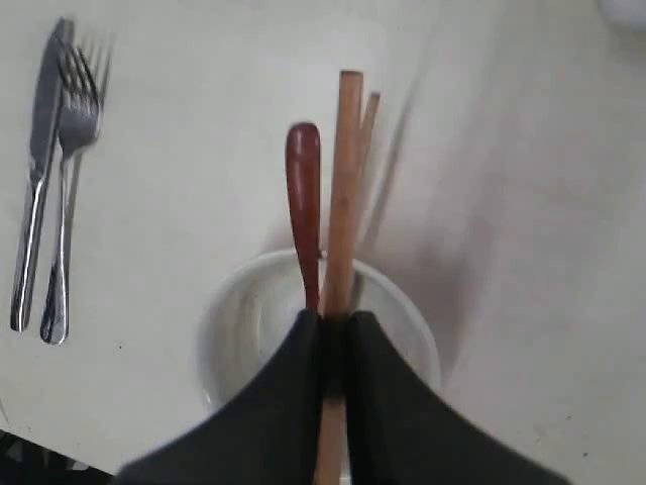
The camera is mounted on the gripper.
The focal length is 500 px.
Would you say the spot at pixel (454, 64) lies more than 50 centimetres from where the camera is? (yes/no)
no

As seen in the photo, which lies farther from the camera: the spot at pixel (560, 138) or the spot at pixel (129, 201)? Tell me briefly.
It's the spot at pixel (129, 201).

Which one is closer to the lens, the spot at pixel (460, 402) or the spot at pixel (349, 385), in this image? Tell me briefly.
The spot at pixel (349, 385) is the nearer one.

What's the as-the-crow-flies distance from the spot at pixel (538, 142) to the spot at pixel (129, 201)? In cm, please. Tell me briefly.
My estimate is 23.6 centimetres.

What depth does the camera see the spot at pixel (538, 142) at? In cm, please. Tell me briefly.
The spot at pixel (538, 142) sits about 25.4 centimetres away.

